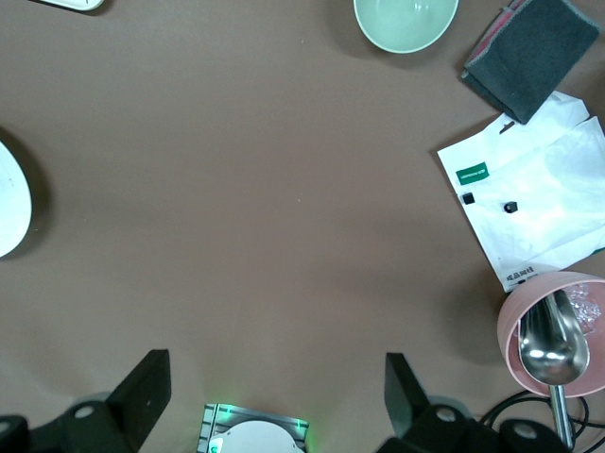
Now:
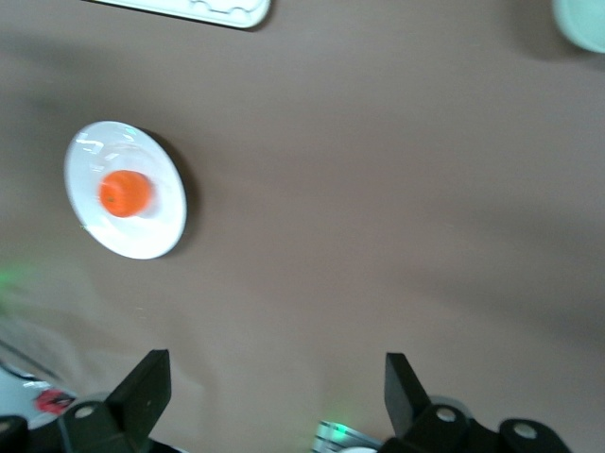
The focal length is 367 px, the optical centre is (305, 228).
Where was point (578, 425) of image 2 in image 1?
[416, 358]
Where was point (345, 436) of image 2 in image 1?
[230, 415]
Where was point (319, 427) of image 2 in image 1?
[205, 412]
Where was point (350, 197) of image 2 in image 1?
[209, 180]
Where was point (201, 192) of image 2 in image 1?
[51, 183]
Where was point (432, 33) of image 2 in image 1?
[266, 28]
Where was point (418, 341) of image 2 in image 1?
[285, 309]
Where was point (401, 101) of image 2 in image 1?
[246, 88]
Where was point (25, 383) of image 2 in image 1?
out of view
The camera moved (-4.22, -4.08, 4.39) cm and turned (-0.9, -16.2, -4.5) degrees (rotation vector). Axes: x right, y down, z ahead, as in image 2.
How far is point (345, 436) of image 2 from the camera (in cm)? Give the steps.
Same point in image 1: (230, 415)
Lens distortion: small
With the camera's turn undone = (230, 415) rotated by (0.9, 16.2, 4.5) degrees = (321, 402)
Disparity in y = 402 − 436 = -34 px
Pixels from centre = 402 − 228 = 174 px
Depth = (focal length × move down − pixels from centre × move ahead) ÷ disparity = (367 × (-4.08) − 174 × 4.39) ÷ (-34) = (-1497.36 − 763.86) ÷ (-34) = -2261.22 ÷ (-34) = 66.5 cm
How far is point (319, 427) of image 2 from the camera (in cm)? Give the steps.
Same point in image 1: (205, 412)
Lens distortion: small
With the camera's turn undone = (205, 412) rotated by (0.9, 16.2, 4.5) degrees = (298, 394)
Disparity in y = 394 − 427 = -33 px
Pixels from centre = 394 − 228 = 166 px
Depth = (focal length × move down − pixels from centre × move ahead) ÷ disparity = (367 × (-4.08) − 166 × 4.39) ÷ (-33) = (-1497.36 − 728.74) ÷ (-33) = -2226.1 ÷ (-33) = 67.5 cm
